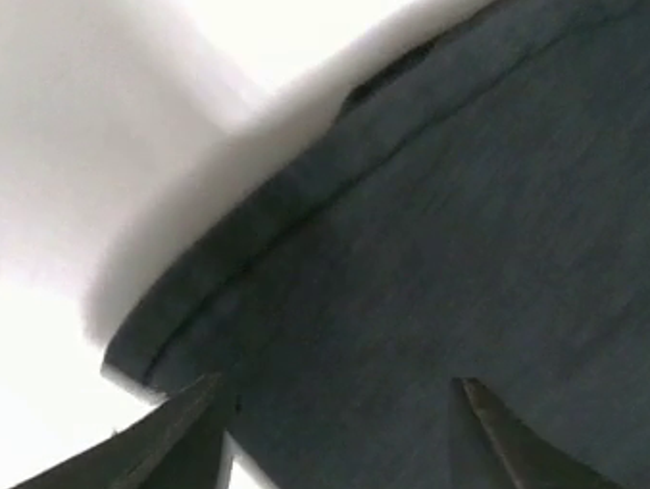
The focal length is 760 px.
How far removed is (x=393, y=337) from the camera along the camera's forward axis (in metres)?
0.216

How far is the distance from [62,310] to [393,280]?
94 mm

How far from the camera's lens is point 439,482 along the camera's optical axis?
0.791ft

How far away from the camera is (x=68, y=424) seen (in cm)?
24.2

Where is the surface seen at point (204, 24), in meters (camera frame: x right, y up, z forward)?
(-0.027, 0.050, 0.178)

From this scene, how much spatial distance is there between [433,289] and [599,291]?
0.052 meters

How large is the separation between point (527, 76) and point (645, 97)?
0.034 metres

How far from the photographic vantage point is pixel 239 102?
190 millimetres

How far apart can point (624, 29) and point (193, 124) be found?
0.354 ft

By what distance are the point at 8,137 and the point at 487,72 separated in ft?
0.380

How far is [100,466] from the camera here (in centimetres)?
9.6

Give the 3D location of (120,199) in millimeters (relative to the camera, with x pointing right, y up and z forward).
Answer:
(-53, 11, 200)

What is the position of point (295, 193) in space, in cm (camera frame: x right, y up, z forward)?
(-0.7, 1.3, 19.4)

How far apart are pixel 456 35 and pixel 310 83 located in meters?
0.037

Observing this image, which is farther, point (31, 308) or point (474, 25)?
point (31, 308)

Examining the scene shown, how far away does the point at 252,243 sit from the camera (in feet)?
0.657

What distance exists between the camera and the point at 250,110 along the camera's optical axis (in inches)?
7.54

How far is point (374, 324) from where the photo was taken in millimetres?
213

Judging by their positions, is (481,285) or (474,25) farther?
(481,285)

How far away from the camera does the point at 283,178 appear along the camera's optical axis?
0.193 meters
